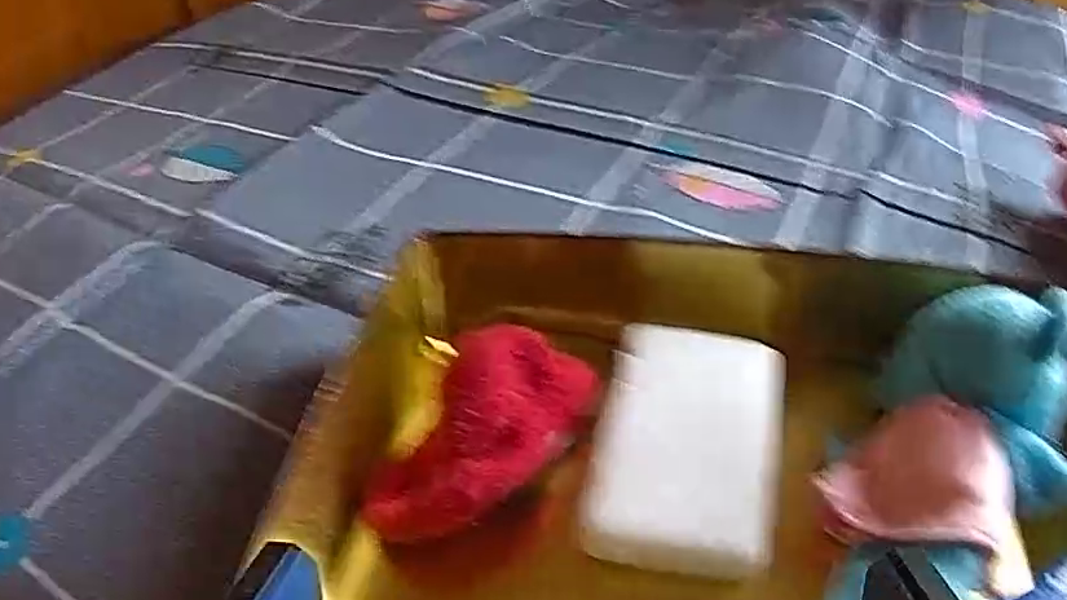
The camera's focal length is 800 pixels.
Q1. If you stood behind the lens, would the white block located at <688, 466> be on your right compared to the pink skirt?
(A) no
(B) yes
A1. (A) no

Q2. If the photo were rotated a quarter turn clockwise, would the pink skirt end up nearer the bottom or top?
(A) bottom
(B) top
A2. (A) bottom

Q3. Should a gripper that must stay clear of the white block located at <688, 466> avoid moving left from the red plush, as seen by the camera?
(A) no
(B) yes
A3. (A) no

